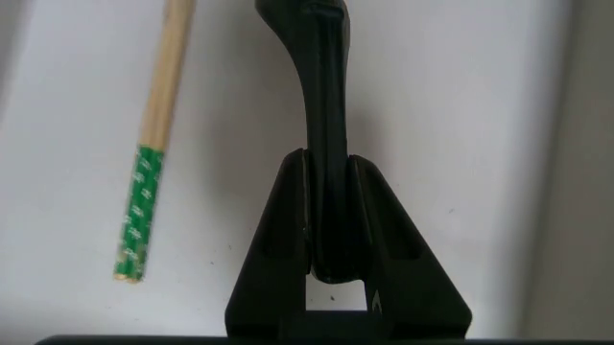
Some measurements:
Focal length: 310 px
Distance of the spot at pixel (43, 289) from the lens?
a. 175 mm
b. 380 mm
c. 81 mm
d. 825 mm
Answer: a
Distance of the spot at pixel (215, 18) from the lens?
a. 41 mm
b. 89 mm
c. 193 mm
d. 418 mm
Answer: c
Distance of the spot at pixel (336, 205) from the lens?
a. 63 mm
b. 120 mm
Answer: b
Distance of the spot at pixel (544, 293) from the lens?
a. 174 mm
b. 305 mm
Answer: a
Distance of the spot at pixel (71, 159) from the lens?
a. 181 mm
b. 295 mm
c. 787 mm
d. 482 mm
Answer: a
Distance of the spot at pixel (40, 289) from the lens?
a. 351 mm
b. 702 mm
c. 175 mm
Answer: c
How far does the camera sit from the spot at pixel (469, 85)?
a. 129 mm
b. 199 mm
Answer: b
